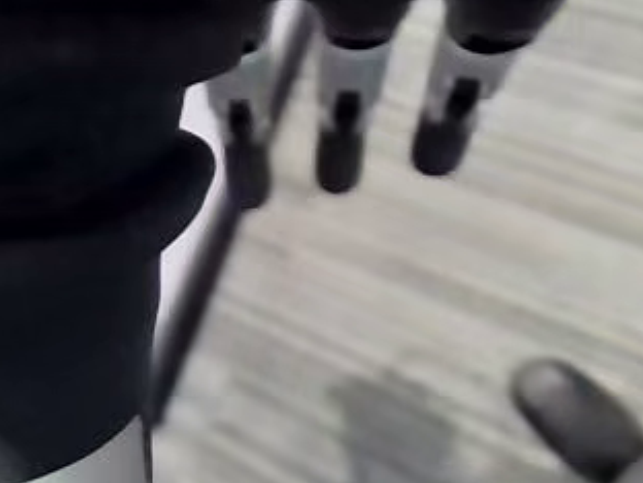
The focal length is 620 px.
the spot at pixel (x=260, y=382)/the spot at pixel (x=108, y=65) farther from lens = the spot at pixel (x=260, y=382)
distance between the spot at pixel (x=543, y=232) and the spot at pixel (x=611, y=376) = 15cm
sensor-to-spot at pixel (x=573, y=279) distance = 61cm
lens-to-spot at pixel (x=611, y=376) distance = 59cm
the spot at pixel (x=69, y=298) depth value = 6cm
